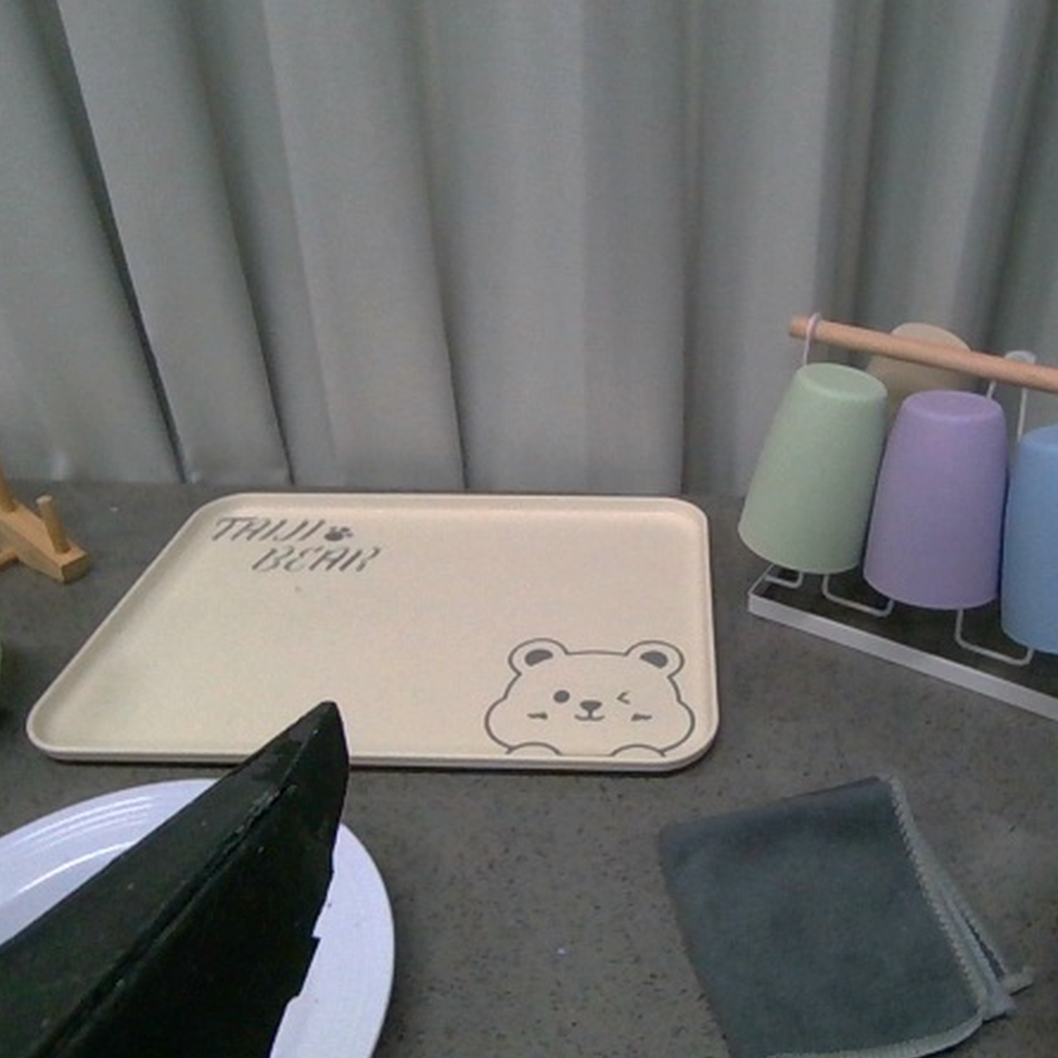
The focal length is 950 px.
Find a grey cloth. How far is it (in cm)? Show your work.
Position in the image: (831, 921)
Edge pixels: (697, 973), (957, 892)
Span in pixels = √((957 - 697)² + (973 - 892)²) = 272 px
Real span ≈ 12.1 cm
Distance = focal length × real span / span in pixels = 950 × 12.1 / 272 = 42.3 cm
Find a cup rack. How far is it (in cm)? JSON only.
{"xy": [938, 672], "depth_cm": 55.8}
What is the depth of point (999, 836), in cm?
45.4
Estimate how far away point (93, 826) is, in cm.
42.8
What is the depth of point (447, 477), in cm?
75.0
